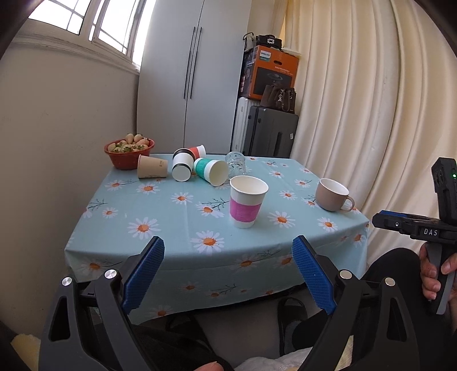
| the pink-banded paper cup at x=248, y=206 width estimate | 59 mm. |
| the pink-banded paper cup at x=248, y=206 length estimate | 105 mm. |
| farther item, the pink-banded paper cup at x=248, y=206 vs the tan cup at x=332, y=195 | The tan cup. |
| range to the red basket | 468 mm. |
